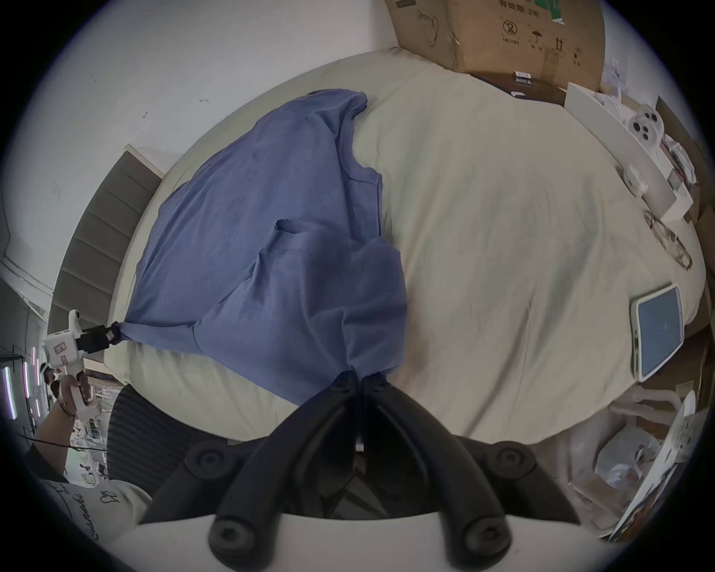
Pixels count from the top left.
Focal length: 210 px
Which is the more faraway one, the spot at (486, 261) or the spot at (452, 197)? Answer: the spot at (452, 197)
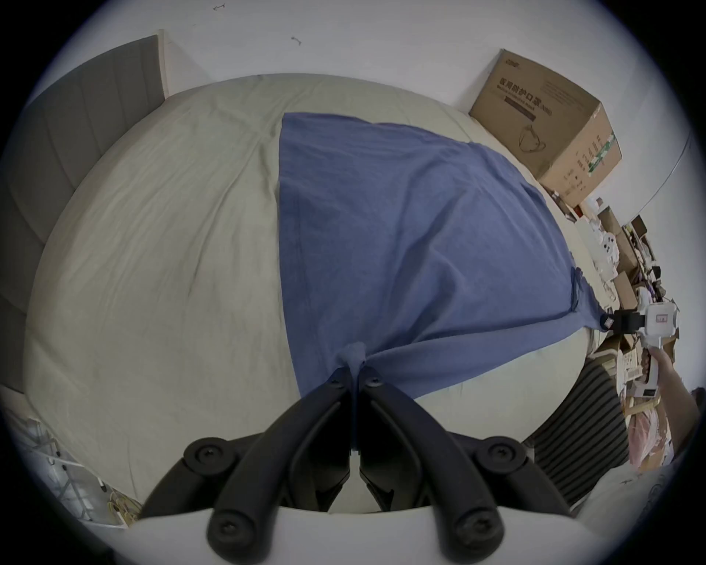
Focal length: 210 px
Which is the more faraway one, the spot at (282, 133) or the shirt at (400, 237)? Answer: the spot at (282, 133)
